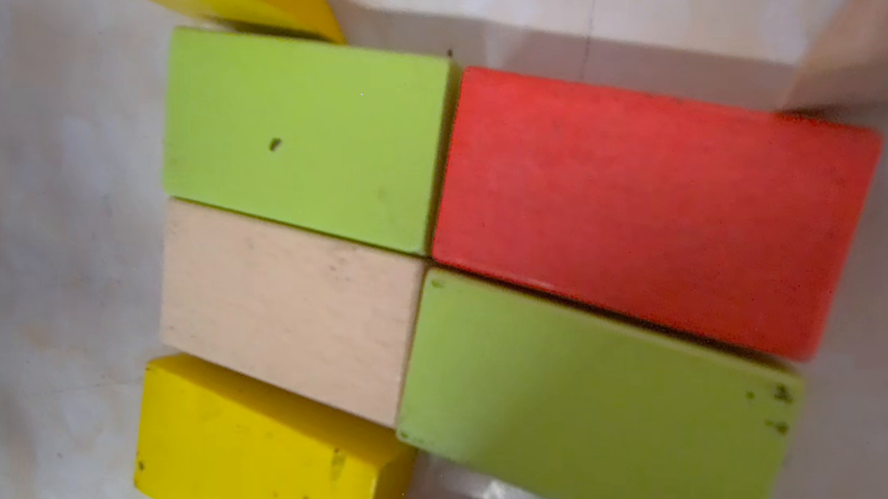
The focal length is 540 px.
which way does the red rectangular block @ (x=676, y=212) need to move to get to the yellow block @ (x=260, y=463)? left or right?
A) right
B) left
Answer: B
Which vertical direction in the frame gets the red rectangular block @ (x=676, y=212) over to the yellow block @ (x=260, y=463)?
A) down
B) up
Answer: A
